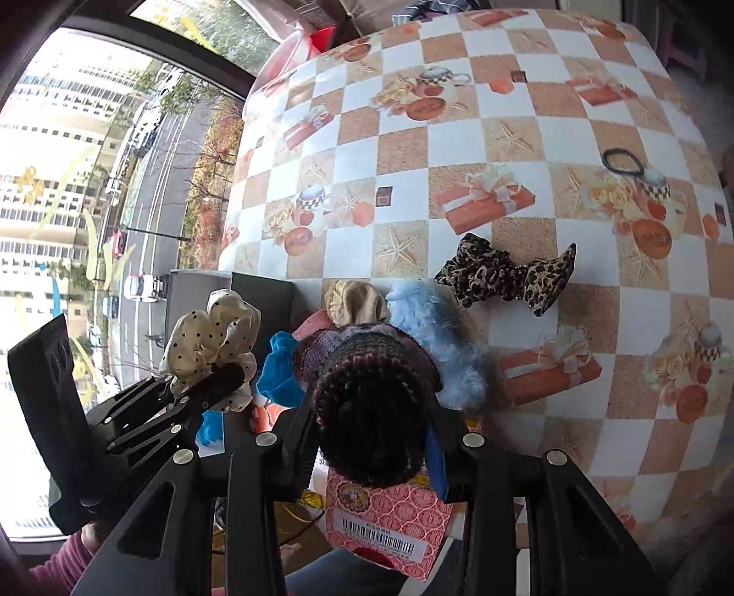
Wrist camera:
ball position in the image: not visible
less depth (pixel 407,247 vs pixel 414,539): pixel 414,539
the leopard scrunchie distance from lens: 20 centimetres
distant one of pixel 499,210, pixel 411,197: pixel 411,197
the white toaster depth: not in view
